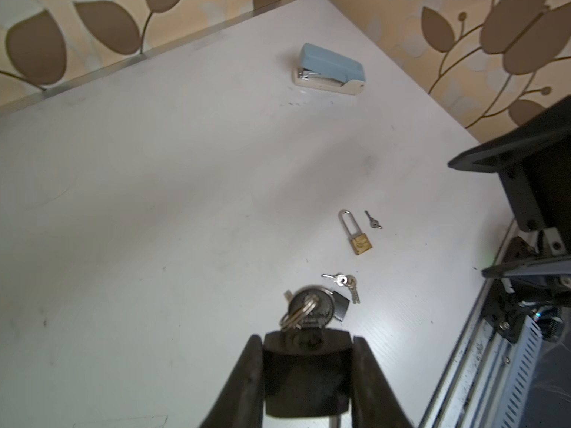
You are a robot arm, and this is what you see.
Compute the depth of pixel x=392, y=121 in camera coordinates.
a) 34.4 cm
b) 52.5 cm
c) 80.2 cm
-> b
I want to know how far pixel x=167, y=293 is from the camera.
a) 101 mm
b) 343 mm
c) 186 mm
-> b
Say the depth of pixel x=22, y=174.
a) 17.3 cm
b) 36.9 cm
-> b
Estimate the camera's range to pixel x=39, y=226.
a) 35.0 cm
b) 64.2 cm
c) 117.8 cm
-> a
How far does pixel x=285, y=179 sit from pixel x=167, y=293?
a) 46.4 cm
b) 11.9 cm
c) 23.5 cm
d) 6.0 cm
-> c
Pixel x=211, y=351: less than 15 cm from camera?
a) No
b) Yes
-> a
